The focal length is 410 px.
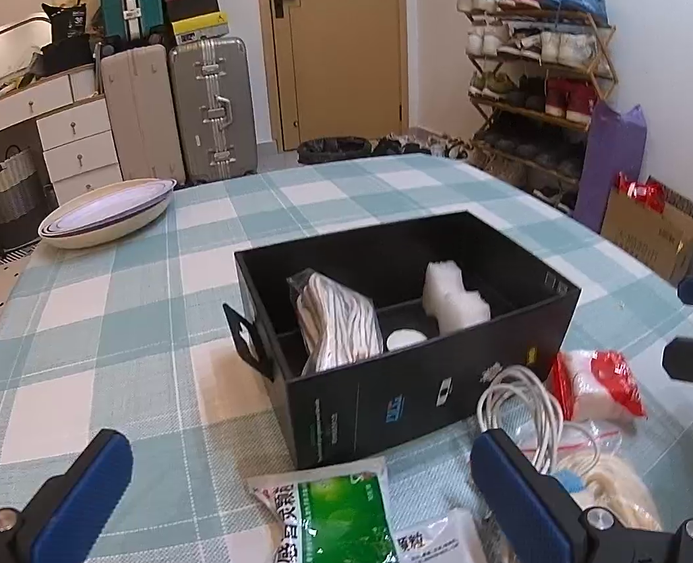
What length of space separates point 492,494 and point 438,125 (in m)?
2.558

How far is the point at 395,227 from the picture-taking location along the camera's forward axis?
0.278 m

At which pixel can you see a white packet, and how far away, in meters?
(438, 562), 0.141 meters

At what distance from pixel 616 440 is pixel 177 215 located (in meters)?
0.519

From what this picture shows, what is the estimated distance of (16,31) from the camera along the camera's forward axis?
125.7cm

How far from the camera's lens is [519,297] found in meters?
0.259

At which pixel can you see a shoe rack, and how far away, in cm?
(537, 74), 145.6 cm

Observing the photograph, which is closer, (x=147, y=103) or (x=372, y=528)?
(x=372, y=528)

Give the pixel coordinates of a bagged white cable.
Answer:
(339, 322)

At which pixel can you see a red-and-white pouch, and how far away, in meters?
[599, 384], 0.213 meters

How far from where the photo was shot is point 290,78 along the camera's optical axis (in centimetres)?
216.9

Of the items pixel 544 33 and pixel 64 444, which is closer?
pixel 64 444

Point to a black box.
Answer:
(438, 397)

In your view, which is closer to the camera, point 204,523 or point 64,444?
point 204,523

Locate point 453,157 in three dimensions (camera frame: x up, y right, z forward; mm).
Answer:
(648, 566, 1992)

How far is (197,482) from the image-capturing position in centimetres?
18.4

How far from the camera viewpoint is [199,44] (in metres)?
1.473

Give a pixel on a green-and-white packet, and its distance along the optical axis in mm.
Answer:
(335,542), 145 mm

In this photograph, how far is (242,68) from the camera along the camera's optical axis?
159.4 cm

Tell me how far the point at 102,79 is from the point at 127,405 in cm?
174.3

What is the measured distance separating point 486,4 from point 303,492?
6.100ft

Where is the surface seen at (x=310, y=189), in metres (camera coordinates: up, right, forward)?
(0.127, -0.048, 0.549)

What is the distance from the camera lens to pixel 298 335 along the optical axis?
282 millimetres
